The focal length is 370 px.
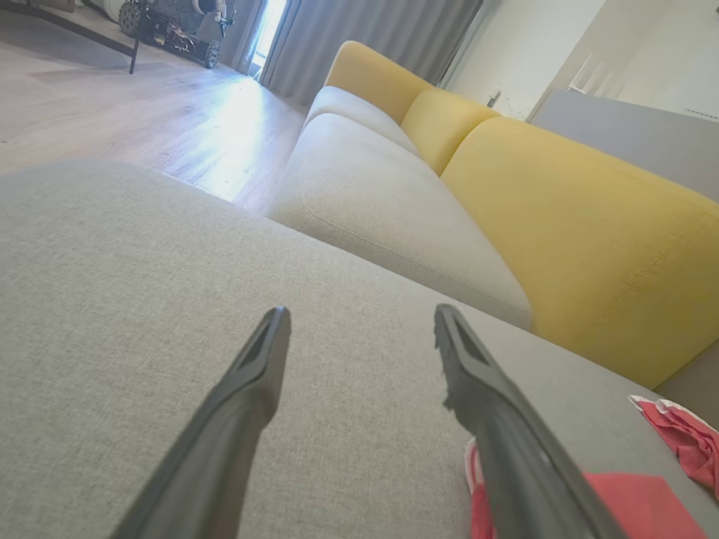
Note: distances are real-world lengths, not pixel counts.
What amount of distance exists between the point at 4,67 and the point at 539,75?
2.250 meters

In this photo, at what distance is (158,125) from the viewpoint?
1476mm

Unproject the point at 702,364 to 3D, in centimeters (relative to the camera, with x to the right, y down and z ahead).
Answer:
(72.1, 19.8, 73.2)

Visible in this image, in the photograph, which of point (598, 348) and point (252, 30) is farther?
point (252, 30)

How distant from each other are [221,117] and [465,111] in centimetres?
125.3

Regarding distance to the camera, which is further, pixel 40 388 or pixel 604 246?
pixel 604 246

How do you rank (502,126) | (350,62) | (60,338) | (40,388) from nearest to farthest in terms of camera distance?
(40,388) → (60,338) → (502,126) → (350,62)

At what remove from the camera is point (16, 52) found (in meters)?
1.387

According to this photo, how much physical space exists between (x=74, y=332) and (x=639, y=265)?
2.635 feet

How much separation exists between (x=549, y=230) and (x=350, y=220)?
52.8cm

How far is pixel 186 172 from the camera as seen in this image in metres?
1.265

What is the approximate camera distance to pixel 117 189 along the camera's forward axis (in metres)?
0.345

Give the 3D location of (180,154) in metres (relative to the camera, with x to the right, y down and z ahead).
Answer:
(-0.663, -0.426, 1.362)

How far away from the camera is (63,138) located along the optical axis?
41.79 inches

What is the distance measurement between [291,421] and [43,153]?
3.833 ft

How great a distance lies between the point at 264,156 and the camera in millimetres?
1783

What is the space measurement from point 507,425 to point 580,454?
0.320 m

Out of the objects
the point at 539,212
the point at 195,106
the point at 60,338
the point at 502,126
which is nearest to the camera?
the point at 60,338

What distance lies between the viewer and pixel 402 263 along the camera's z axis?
2.105 ft

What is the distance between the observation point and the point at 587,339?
2.327 ft

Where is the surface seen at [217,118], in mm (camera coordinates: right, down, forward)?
(-736, -784, 1920)

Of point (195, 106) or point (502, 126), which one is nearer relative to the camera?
point (502, 126)

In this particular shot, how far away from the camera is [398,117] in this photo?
105.83 inches
